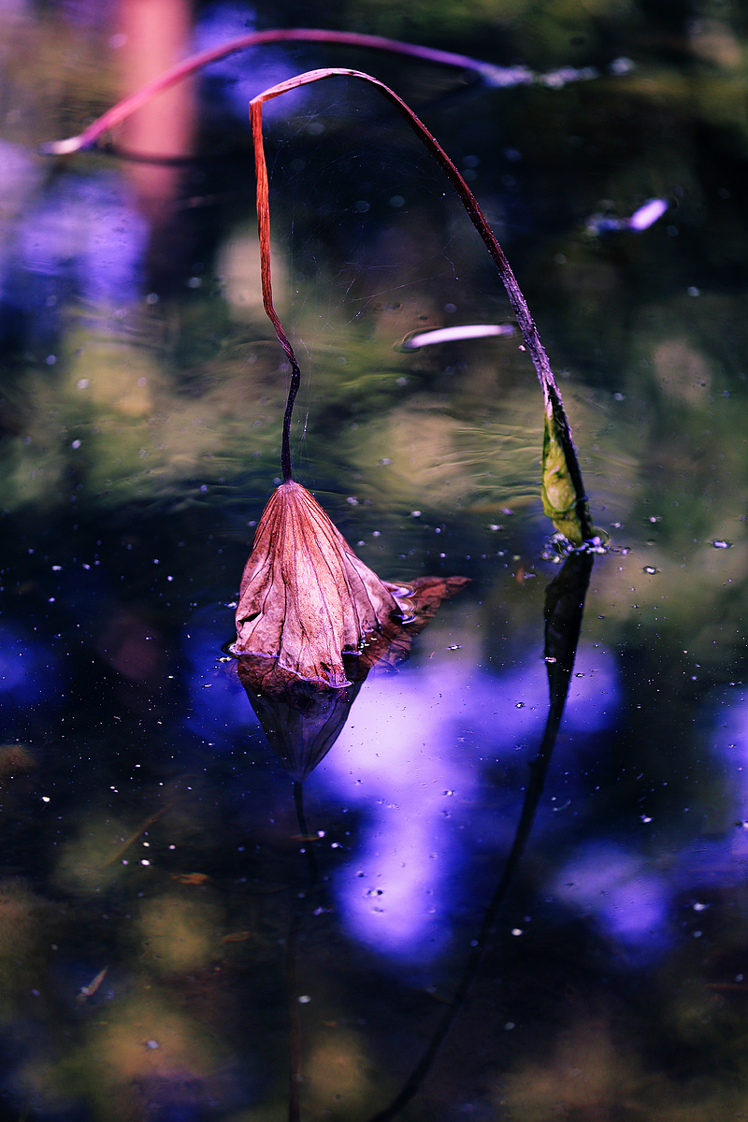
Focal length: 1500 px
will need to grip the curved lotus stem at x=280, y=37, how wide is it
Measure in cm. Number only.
0.8
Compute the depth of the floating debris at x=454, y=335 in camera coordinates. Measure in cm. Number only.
92.8
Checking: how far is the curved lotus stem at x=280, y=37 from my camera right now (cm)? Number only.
118.5
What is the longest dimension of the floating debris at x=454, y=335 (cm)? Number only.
7.2
